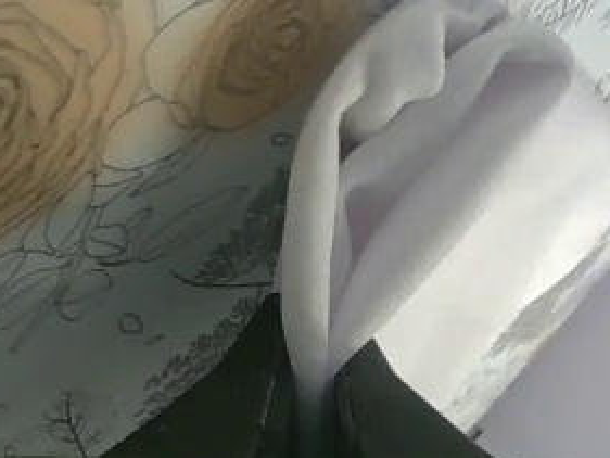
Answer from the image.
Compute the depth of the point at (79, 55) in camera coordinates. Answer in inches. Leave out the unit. 3
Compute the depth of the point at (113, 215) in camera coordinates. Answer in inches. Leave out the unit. 4
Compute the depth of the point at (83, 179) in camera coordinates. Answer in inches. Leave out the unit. 4
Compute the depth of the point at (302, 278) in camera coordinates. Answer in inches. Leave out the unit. 5
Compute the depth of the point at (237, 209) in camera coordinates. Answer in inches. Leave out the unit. 5
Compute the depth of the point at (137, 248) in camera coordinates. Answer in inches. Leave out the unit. 5
